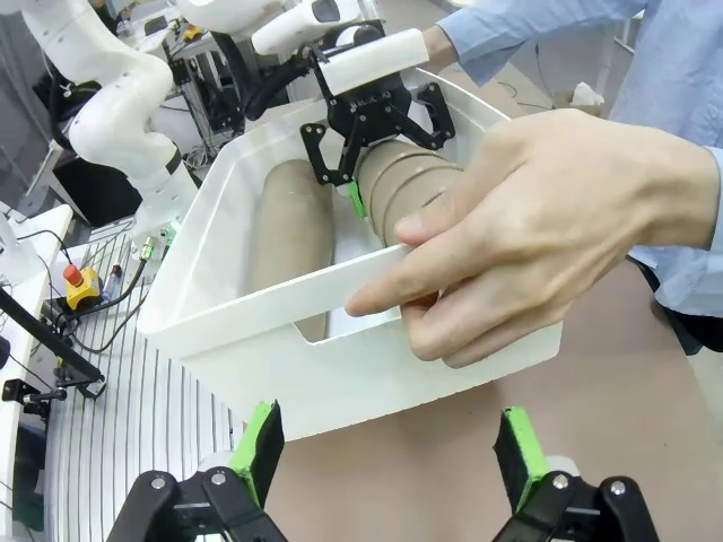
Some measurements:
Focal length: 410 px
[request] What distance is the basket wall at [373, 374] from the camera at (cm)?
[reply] Around 26 cm.
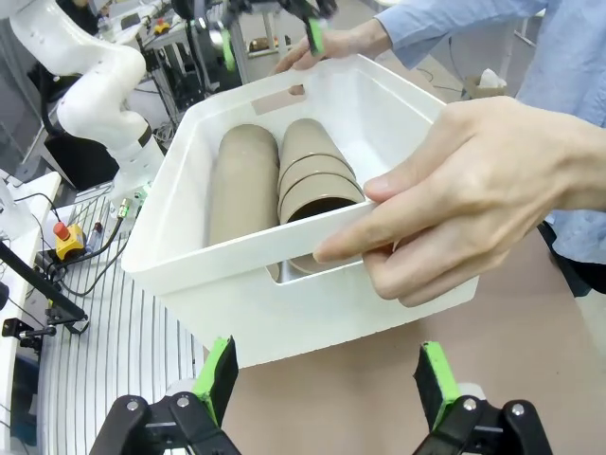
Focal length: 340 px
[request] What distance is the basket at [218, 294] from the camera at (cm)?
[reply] Around 20 cm.
